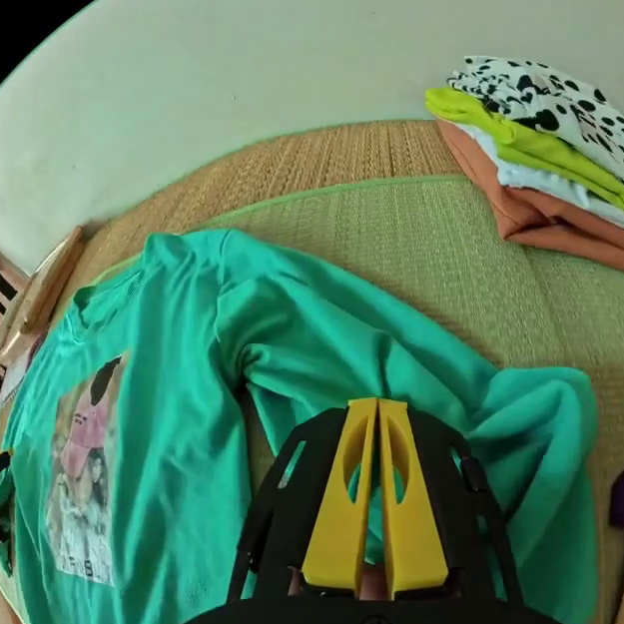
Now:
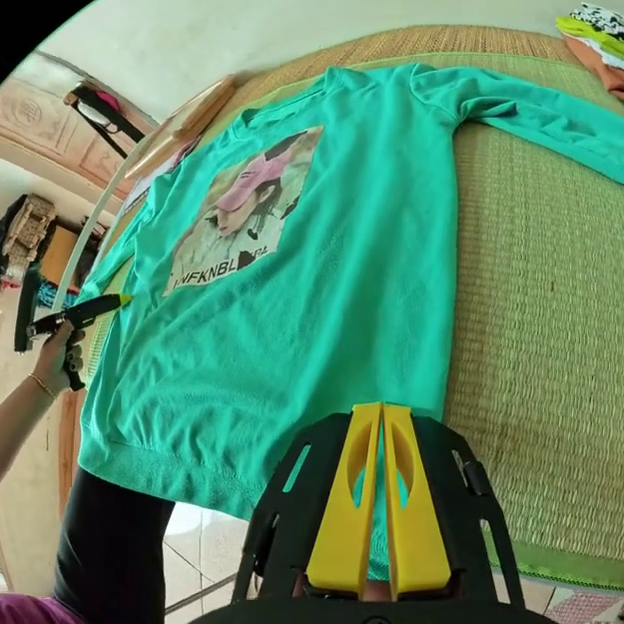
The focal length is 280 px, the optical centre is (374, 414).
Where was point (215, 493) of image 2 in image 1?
out of view
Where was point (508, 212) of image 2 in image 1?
hidden
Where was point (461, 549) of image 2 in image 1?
on the gripper
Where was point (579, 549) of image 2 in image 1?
out of view
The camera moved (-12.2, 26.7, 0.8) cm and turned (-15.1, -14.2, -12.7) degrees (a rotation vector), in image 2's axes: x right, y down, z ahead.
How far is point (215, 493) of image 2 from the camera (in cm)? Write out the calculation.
In image 1: out of view, so can't triangulate
Estimated depth ≈ 23.6 cm
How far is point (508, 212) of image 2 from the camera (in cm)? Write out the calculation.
In image 1: hidden, so can't triangulate
Estimated depth ≈ 18.1 cm
